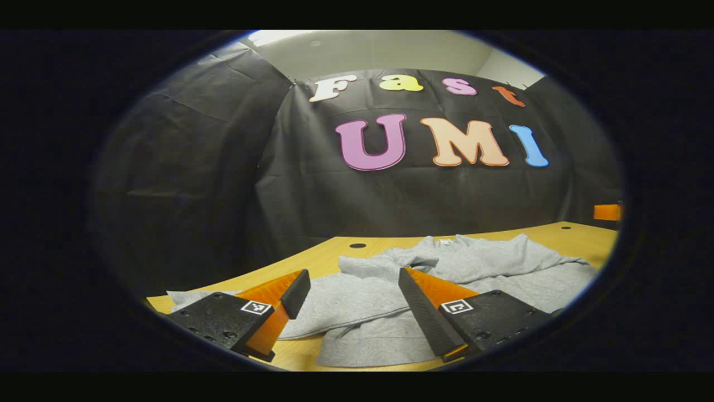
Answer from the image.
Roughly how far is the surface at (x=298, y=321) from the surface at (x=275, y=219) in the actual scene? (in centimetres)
Approximately 74.1 cm.

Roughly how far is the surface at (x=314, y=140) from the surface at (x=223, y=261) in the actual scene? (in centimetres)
Approximately 75.8 cm.

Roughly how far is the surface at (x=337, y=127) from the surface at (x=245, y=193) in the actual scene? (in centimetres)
Approximately 57.3 cm.

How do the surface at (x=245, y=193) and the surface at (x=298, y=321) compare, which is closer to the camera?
The surface at (x=298, y=321).

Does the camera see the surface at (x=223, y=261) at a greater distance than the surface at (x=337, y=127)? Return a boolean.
False

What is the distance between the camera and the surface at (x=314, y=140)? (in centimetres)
Approximately 80.4 cm.

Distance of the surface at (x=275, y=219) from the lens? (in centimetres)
Approximately 81.7 cm.

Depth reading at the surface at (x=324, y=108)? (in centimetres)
Approximately 80.2 cm.

